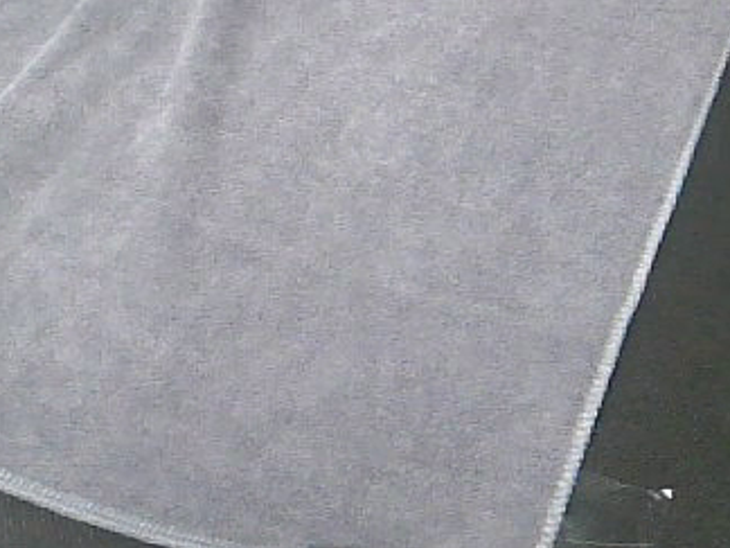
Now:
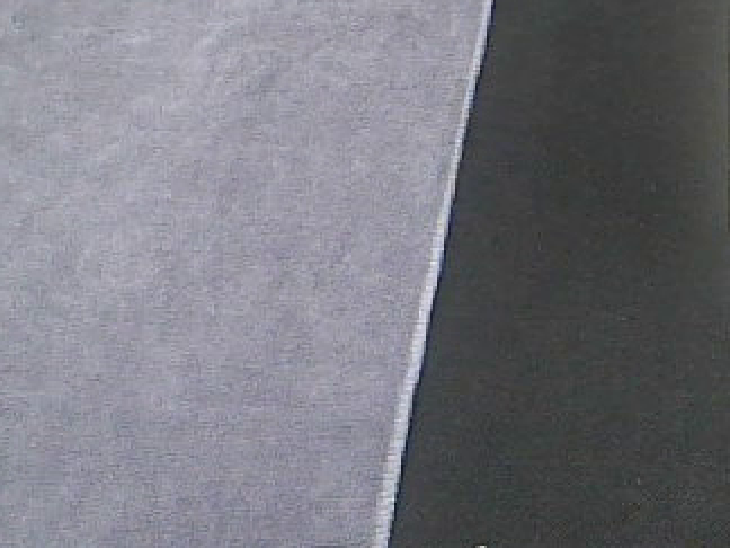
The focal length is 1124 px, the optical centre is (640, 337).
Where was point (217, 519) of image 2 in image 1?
[426, 405]
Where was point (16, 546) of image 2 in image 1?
[246, 390]
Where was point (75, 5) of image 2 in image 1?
out of view
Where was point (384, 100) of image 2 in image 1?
[652, 20]
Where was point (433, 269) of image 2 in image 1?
[669, 201]
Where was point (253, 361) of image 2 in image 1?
[484, 259]
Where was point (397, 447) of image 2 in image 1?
[604, 373]
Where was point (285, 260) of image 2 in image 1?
[530, 165]
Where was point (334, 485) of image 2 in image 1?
[539, 397]
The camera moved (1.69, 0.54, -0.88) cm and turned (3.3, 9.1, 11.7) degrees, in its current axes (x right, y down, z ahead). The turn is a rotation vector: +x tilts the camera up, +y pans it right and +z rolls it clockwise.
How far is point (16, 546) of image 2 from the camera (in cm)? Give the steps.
Same point in image 1: (246, 390)
Lens distortion: too large to triangulate
Estimated depth ≈ 38.0 cm
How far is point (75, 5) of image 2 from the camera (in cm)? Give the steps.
Same point in image 1: out of view, so can't triangulate
Estimated depth ≈ 56.6 cm
